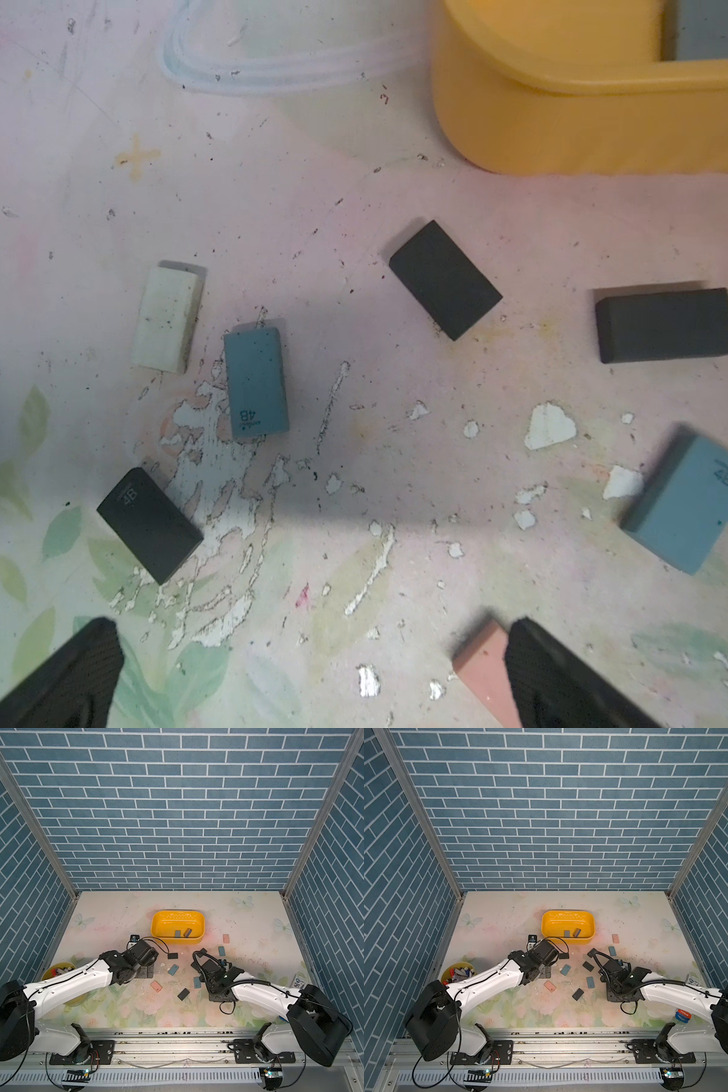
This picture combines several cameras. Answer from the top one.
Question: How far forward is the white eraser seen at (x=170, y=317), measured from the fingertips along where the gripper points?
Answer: 4.6 inches

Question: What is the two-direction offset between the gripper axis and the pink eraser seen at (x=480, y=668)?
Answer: right 2.5 inches and down 3.0 inches

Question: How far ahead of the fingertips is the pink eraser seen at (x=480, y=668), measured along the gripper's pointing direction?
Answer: 1.3 inches

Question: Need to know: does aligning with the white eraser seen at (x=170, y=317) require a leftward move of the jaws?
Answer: yes

